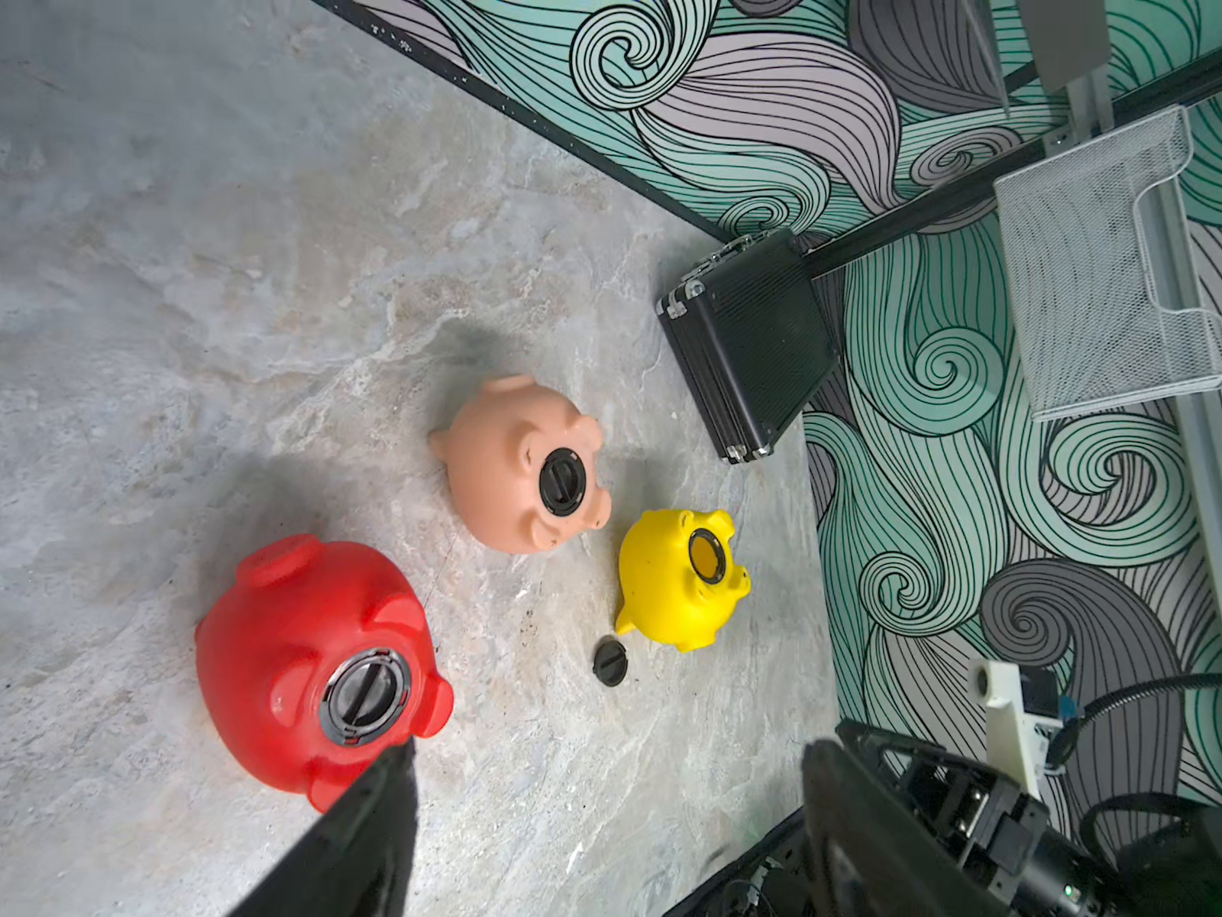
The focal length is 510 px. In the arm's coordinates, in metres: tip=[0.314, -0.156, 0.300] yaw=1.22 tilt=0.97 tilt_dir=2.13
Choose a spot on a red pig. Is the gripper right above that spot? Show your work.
Red pig: pixel (299, 634)
Going straight down, the gripper lands at: (326, 667)
Error right in the picture ≈ -0.012 m
Error up in the picture ≈ 0.014 m
Picture right, in the arm's axes = (cos(yaw), sin(yaw)) = (cos(1.22), sin(1.22)) = (0.344, 0.939)
Picture up, in the arm's axes = (-sin(yaw), cos(yaw)) = (-0.939, 0.344)
Move = error right * picture right + error up * picture up = -0.012 * (0.344, 0.939) + 0.014 * (-0.939, 0.344) = (-0.017, -0.006) m
Goal = tip + move = (0.314, -0.156) + (-0.017, -0.006) = (0.297, -0.162) m
Distance to move = sqrt((-0.017)^2 + (-0.006)^2) = 0.018 m
Lined up (within 0.02 m)? 0.018 < 0.02, so yes
